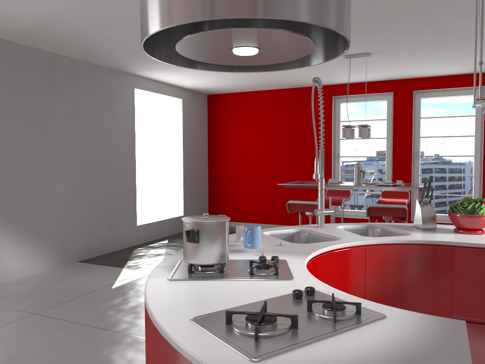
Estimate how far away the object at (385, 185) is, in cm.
490.8
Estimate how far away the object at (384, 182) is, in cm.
540.2
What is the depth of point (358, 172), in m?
5.202
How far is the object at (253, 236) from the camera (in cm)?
195.4
